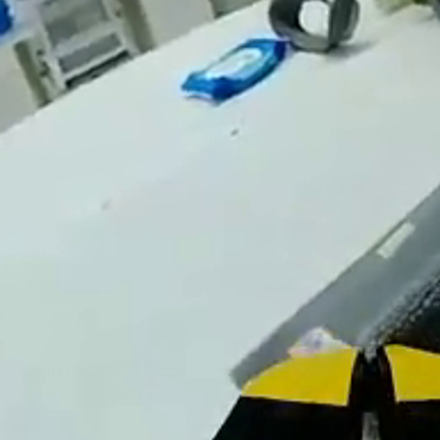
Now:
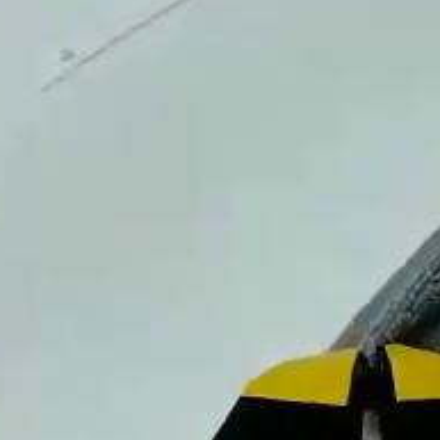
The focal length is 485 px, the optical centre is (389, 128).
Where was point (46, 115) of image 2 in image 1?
[97, 240]
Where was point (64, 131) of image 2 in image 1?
[110, 250]
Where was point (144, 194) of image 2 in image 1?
[156, 287]
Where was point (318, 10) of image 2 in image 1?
[256, 186]
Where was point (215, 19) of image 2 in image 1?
[199, 188]
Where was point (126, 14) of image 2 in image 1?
[145, 177]
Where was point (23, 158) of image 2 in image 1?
[84, 264]
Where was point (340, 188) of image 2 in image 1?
[248, 286]
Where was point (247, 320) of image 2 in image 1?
[198, 342]
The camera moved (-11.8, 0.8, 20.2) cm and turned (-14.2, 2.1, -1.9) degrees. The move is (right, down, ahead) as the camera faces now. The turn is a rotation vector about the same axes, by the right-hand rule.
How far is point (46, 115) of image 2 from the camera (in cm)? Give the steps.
Same point in image 1: (97, 240)
Lens distortion: too large to triangulate
Depth by eye ≈ 27.3 cm
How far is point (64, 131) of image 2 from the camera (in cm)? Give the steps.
Same point in image 1: (110, 250)
Lens distortion: too large to triangulate
Depth by eye ≈ 25.7 cm
